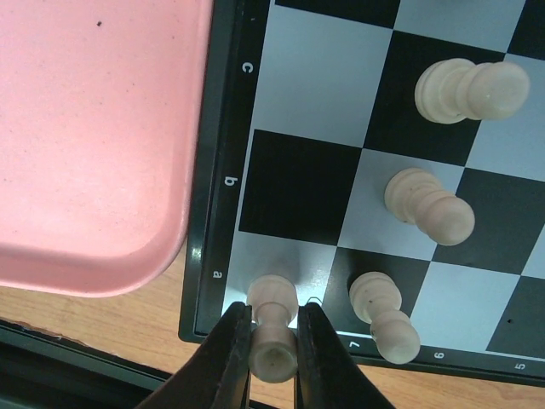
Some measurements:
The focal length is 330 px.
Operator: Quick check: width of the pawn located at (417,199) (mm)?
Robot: The pawn located at (417,199): about 11 millimeters.
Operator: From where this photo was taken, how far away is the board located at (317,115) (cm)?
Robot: Looks like 9 centimeters.
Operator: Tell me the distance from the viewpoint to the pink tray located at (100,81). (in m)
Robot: About 0.10 meters.
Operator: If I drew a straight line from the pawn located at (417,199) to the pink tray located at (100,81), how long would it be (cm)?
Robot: The distance is about 10 centimeters.
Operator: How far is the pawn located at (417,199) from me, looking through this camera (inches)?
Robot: Somewhere near 3 inches.
